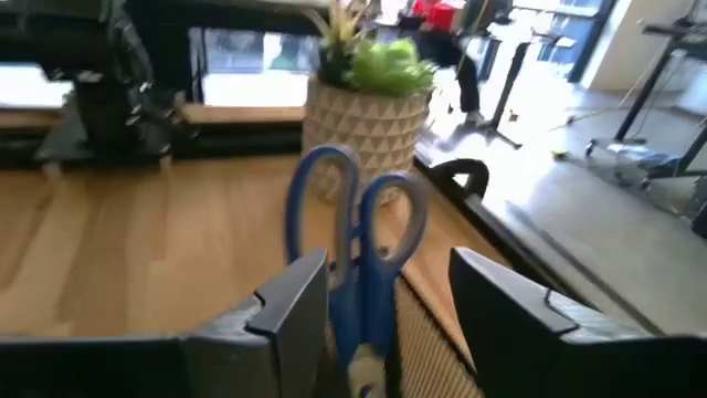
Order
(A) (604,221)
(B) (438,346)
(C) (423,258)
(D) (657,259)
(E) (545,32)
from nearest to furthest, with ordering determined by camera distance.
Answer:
(B) (438,346) → (C) (423,258) → (D) (657,259) → (A) (604,221) → (E) (545,32)

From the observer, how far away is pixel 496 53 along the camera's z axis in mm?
3524

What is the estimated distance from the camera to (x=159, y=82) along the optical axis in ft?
2.21

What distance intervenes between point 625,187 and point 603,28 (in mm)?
2700

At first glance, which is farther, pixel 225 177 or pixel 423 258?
pixel 225 177

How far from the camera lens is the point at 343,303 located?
0.520ft

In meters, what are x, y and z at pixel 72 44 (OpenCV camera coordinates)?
(-0.261, -0.140, 0.323)

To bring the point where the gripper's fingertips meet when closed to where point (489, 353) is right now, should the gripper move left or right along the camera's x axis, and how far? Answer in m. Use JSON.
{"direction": "right", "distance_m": 0.019}

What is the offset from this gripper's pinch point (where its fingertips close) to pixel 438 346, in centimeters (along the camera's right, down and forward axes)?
(2.5, 4.8, 5.3)

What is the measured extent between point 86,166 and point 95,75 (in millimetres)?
99

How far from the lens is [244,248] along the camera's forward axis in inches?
12.66

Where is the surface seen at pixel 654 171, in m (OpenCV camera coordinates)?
(2.039, -0.188, 2.468)

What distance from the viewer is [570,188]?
2379 mm

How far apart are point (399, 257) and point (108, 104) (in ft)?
1.21

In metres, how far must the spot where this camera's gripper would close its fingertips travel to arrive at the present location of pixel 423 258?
0.24

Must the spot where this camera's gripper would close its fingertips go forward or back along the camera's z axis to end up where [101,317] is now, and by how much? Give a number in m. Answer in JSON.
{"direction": "forward", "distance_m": 0.137}

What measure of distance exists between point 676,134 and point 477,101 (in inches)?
74.87

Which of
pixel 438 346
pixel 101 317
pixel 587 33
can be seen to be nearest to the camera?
pixel 438 346

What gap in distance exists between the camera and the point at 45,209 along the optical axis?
1.065 ft

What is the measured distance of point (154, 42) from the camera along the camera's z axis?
633 millimetres

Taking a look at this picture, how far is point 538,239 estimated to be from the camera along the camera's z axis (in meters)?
1.86

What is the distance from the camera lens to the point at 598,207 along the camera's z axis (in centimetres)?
221.7

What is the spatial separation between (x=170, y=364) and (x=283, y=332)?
0.03 meters

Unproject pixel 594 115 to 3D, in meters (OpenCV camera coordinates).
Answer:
(2.475, -0.882, 3.765)

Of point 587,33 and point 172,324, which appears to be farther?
point 587,33

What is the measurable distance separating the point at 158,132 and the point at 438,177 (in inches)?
13.43

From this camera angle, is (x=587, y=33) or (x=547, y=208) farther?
(x=587, y=33)
